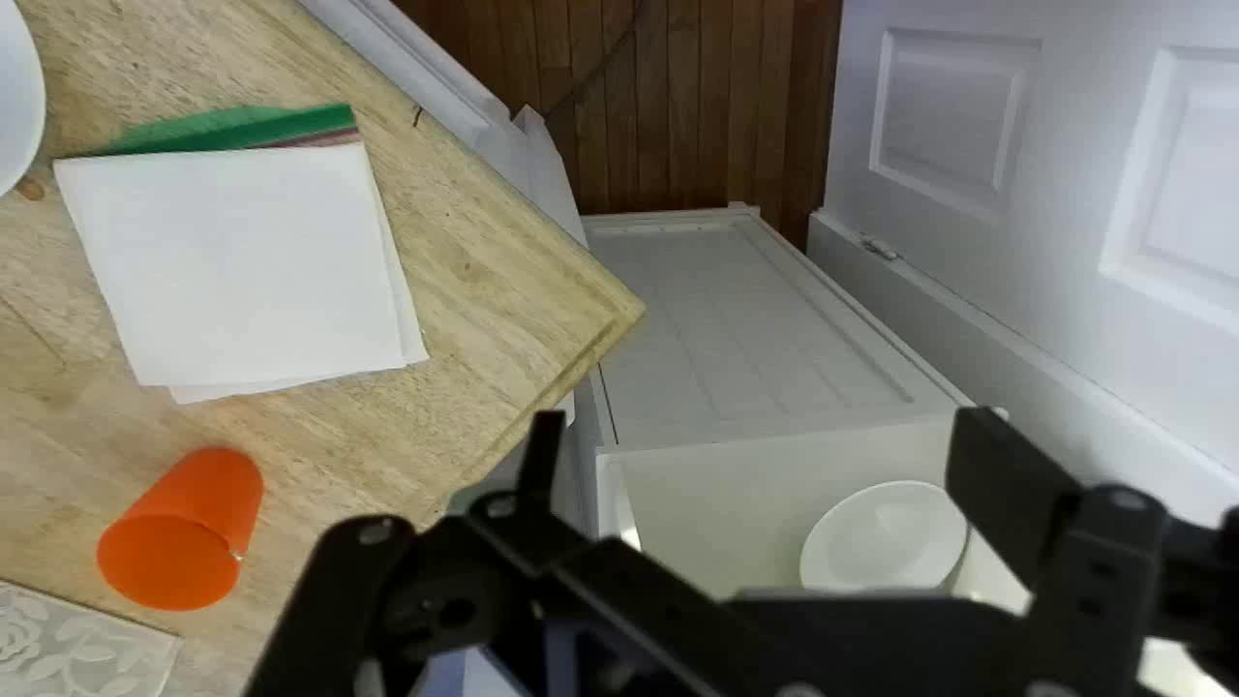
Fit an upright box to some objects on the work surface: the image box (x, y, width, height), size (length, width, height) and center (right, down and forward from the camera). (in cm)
- orange plastic cup: [97, 448, 165, 163], [7.4, 7.1, 8.3], [-27.2, 10.8, 46.0] cm

